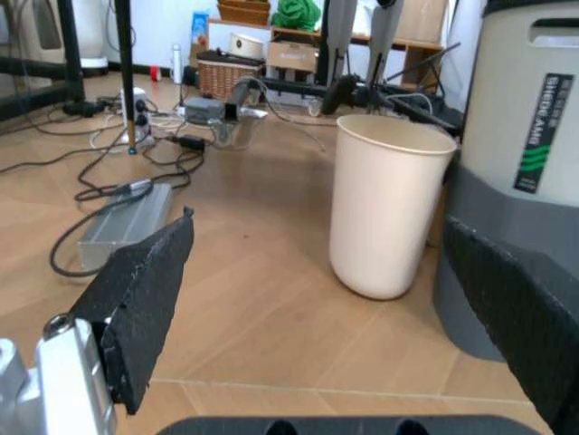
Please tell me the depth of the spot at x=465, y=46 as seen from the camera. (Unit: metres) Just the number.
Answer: 2.000
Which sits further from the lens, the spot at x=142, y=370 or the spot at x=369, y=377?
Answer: spot at x=369, y=377
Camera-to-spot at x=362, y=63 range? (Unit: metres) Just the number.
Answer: 2.288
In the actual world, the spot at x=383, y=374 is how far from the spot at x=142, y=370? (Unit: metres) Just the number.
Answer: 0.469
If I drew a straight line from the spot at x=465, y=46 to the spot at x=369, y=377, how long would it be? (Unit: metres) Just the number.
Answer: 2.164
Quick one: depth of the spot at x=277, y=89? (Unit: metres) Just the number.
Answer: 1.857
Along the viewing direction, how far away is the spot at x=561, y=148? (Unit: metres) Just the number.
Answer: 0.384
